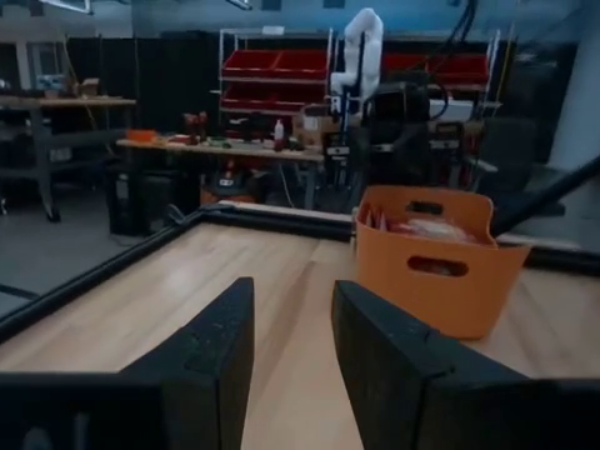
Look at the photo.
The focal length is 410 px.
Question: Estimate the real-world distance between the surface at column 515, row 365 and the surface at column 241, row 80. Round it.
Answer: 3.5 m.

Question: So is the surface at column 214, row 43 further from the camera than 2 m, would you say? (yes/no)
Answer: Yes.

Question: depth of the surface at column 575, row 88
Round it.
Answer: 4.0 m.

Question: Between the surface at column 583, row 370 and the surface at column 316, row 139, what's the distance? Round it.
Answer: 2.6 m.

Question: I want to know how far the surface at column 316, row 139 is from the camera. Round it.
Answer: 2.9 m.

Question: closer one? the surface at column 241, row 80 / the surface at column 515, row 365
Answer: The surface at column 515, row 365.

